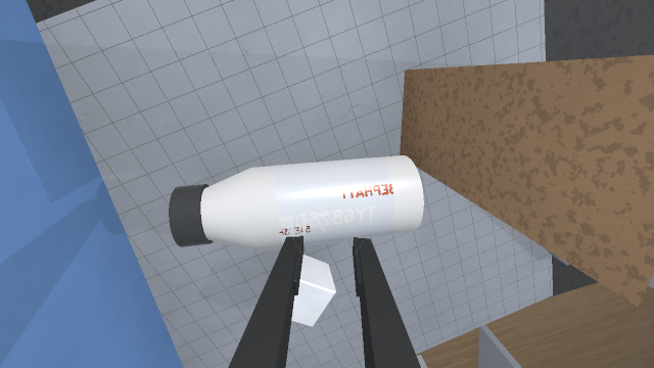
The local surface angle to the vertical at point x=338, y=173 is 27°.
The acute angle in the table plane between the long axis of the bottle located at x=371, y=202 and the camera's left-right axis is 2°.
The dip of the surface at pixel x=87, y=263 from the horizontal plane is 90°.
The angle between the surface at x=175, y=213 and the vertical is 58°.
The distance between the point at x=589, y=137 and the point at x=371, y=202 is 3.1 inches.
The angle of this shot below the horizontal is 67°.
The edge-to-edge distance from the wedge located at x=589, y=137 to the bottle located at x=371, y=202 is 0.2 inches.
